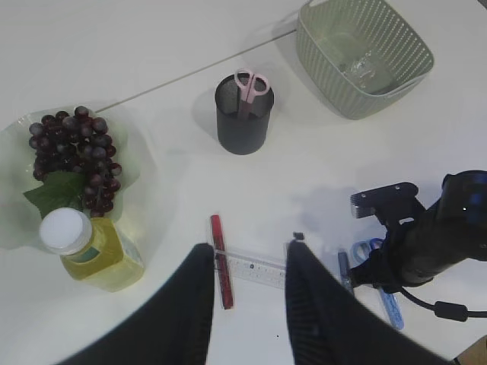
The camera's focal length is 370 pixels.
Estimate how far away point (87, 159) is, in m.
0.526
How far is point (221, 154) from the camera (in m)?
0.601
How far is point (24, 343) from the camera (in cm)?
48.0
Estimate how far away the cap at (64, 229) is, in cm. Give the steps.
Actual size ≈ 4.2 cm
Edges: (48, 213), (82, 247)
Apparent size = √((82 − 48)² + (247 − 213)²) = 48 px
Distance from the camera = focal length × actual size ÷ apparent size = 370 × 4.2 ÷ 48 = 32.4 cm
